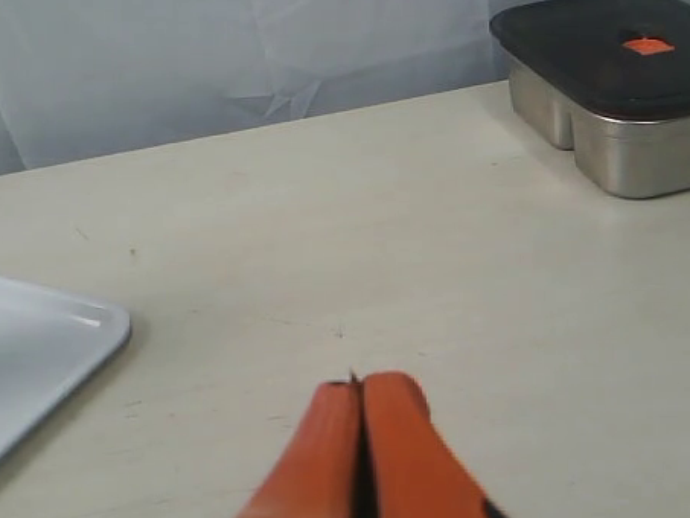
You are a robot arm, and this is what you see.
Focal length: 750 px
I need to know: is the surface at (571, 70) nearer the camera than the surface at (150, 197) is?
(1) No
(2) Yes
(2) Yes
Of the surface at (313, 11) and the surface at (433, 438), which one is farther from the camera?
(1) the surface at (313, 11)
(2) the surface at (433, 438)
(1) the surface at (313, 11)
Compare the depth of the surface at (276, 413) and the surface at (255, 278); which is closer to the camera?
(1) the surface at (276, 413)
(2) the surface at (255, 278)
(1) the surface at (276, 413)
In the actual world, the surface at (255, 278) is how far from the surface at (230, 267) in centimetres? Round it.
2 centimeters
